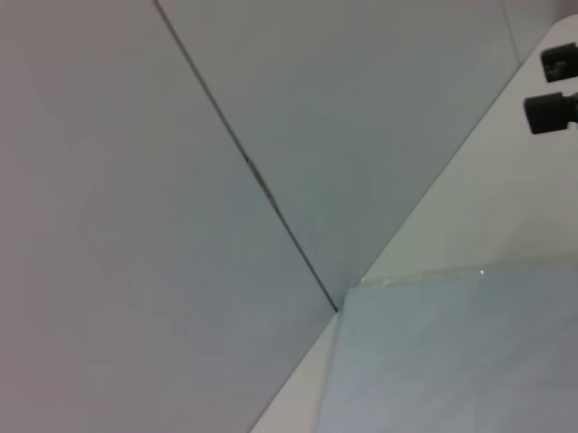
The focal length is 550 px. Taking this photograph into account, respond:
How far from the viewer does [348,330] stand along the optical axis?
44.5cm

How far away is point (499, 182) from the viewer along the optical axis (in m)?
0.506

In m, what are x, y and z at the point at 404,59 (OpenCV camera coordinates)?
(0.110, -0.146, 0.503)

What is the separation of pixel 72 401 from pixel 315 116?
0.262 m

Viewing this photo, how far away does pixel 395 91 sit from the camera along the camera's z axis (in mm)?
499

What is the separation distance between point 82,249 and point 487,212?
1.103ft

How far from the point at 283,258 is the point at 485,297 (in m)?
0.151

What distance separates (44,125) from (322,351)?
0.267m

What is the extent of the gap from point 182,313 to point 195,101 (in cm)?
13.9

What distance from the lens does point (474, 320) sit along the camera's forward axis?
391mm

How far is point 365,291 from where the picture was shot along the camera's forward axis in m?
0.472

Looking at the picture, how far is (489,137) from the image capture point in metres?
0.577

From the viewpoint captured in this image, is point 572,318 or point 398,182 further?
point 398,182

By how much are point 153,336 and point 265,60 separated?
20.4cm

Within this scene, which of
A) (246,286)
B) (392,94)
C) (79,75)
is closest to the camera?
(79,75)

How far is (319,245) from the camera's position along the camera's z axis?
44.9 cm

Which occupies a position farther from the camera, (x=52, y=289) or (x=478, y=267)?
(x=478, y=267)

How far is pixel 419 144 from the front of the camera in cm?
53.4

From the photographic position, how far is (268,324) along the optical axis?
418 mm

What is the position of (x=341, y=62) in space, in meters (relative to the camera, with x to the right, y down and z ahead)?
(0.047, -0.126, 0.446)

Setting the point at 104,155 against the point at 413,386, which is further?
the point at 413,386

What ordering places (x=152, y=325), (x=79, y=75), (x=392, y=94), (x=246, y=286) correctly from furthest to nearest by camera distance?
(x=392, y=94) → (x=246, y=286) → (x=152, y=325) → (x=79, y=75)

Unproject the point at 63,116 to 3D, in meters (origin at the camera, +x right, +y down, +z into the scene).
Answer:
(-0.119, -0.055, 0.300)
